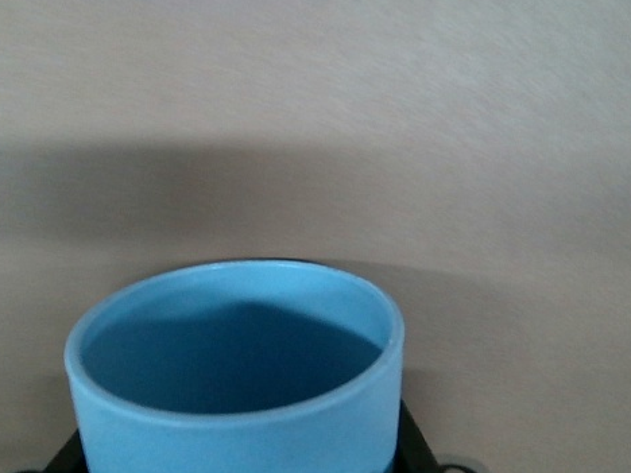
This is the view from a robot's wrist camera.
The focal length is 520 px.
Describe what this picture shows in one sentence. A blue cup is seen close up from above at an angle, with dark gripper parts behind it and a plain beige-grey surface in the background.
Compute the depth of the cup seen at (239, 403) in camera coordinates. approx. 168 millimeters
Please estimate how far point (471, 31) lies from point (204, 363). approx. 125 millimeters
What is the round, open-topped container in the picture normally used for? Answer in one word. Drinking
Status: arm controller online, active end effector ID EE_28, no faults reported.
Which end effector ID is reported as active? EE_28
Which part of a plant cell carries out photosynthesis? The chloroplast
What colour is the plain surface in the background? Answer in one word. Beige
